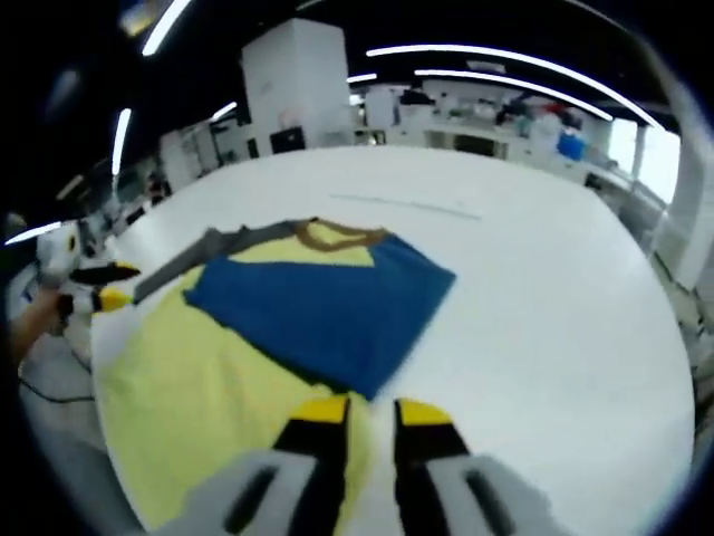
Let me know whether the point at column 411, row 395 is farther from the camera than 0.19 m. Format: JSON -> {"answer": false}
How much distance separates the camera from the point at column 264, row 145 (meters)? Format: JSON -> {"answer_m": 2.217}
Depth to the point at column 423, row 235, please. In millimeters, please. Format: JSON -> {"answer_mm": 302}
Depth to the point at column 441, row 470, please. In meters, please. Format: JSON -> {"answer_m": 0.052}
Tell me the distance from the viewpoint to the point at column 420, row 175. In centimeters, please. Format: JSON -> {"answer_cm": 50.4}
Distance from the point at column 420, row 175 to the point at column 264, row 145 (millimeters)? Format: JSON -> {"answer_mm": 2597}
